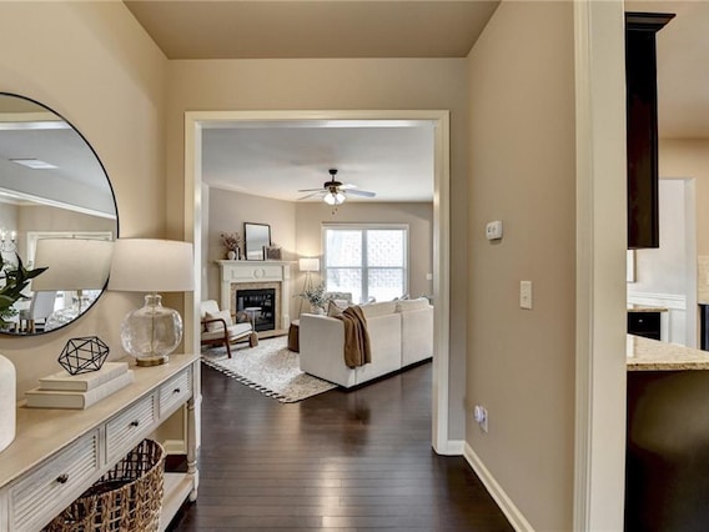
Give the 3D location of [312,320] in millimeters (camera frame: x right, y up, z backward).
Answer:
(-500, -633, -3968)

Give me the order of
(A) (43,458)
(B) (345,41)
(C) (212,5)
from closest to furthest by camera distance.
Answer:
(A) (43,458) < (C) (212,5) < (B) (345,41)

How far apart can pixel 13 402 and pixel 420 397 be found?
313 centimetres

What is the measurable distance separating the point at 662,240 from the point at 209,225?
21.8ft

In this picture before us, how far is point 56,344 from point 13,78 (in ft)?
3.44

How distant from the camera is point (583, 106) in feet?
4.10

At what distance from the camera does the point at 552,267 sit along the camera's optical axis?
1462 millimetres

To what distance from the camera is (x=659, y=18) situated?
56.4 inches

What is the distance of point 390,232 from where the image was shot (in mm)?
7784

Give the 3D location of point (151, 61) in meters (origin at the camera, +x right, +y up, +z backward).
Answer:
(-1.29, 1.29, -2.11)

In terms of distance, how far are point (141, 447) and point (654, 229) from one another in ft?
8.28

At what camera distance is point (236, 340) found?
16.8ft

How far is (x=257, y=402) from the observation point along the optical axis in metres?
3.23

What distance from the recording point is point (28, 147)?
1.27 metres

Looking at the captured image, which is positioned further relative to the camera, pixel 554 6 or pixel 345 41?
pixel 345 41

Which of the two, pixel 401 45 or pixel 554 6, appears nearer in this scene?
pixel 554 6

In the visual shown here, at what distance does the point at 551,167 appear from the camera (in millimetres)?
1463

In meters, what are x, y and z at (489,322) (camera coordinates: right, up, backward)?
(0.78, -0.33, -2.04)

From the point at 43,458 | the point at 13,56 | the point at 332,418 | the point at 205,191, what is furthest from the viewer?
the point at 205,191

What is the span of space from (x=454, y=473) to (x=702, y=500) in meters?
1.12

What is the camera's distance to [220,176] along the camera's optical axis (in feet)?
17.4

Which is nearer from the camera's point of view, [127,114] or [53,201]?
[53,201]

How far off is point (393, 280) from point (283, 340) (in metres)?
2.93
